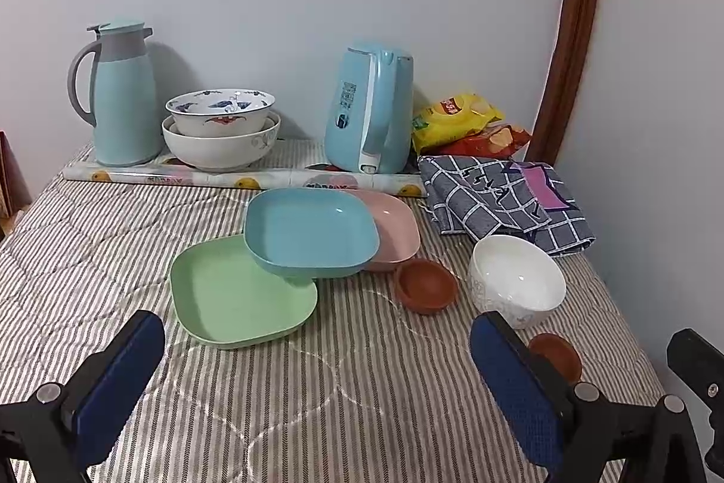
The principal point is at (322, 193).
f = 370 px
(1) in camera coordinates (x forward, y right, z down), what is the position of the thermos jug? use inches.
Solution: (19.9, -12.3, -7.2)
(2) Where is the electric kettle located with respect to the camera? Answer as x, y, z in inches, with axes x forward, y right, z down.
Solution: (18.9, 2.9, -5.2)
